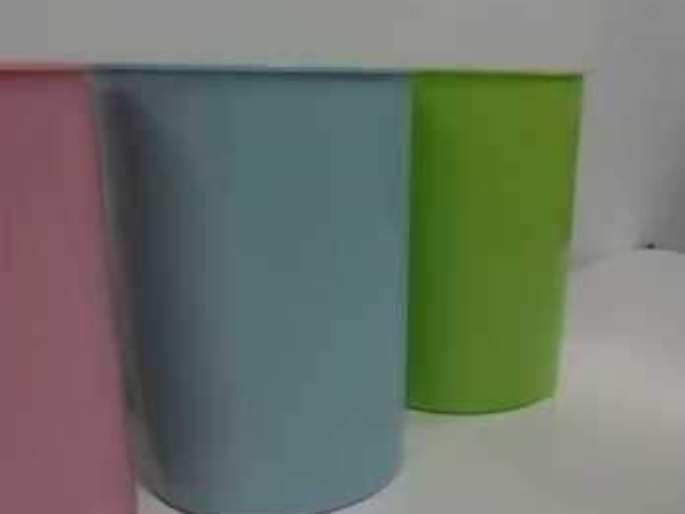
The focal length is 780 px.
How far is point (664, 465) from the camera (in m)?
0.460
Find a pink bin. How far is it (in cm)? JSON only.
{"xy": [58, 477], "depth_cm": 28.3}
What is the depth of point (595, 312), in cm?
74.5
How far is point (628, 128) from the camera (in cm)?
90.9
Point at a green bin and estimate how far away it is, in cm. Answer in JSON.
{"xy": [491, 180], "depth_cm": 46.8}
